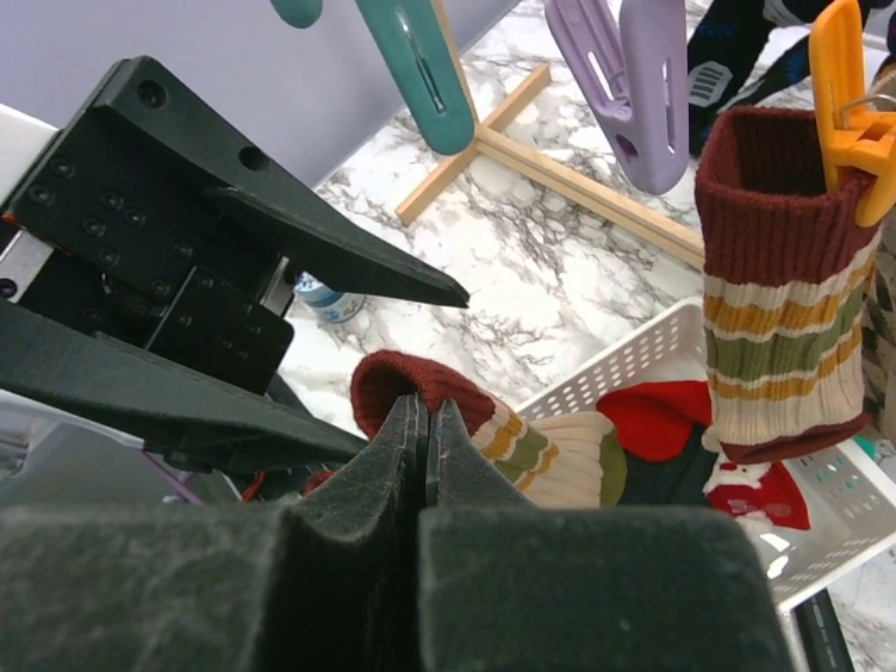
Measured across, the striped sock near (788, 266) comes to 5.3 centimetres.
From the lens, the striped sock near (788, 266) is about 16.5 centimetres away.
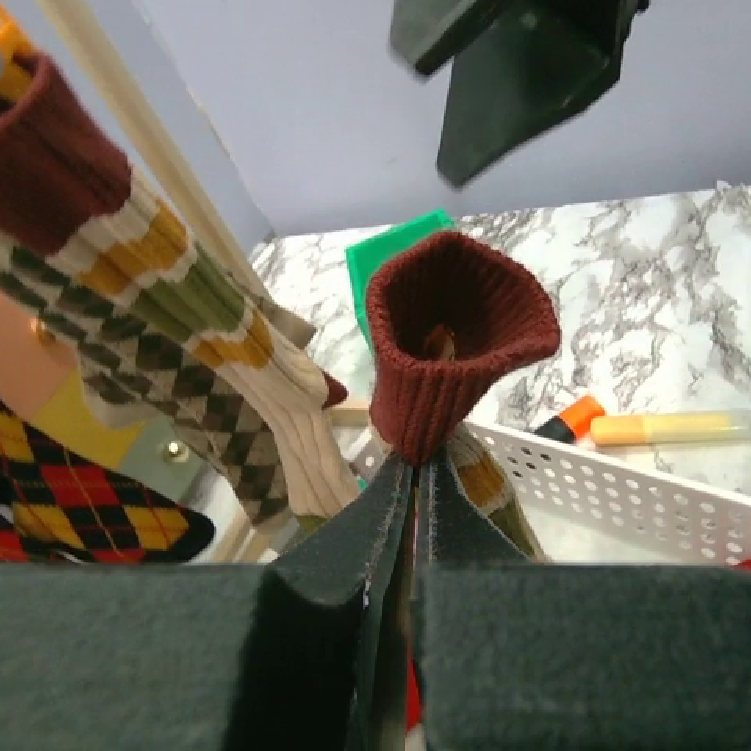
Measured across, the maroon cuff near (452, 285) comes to 3.9 centimetres.
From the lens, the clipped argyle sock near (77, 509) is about 41.8 centimetres away.
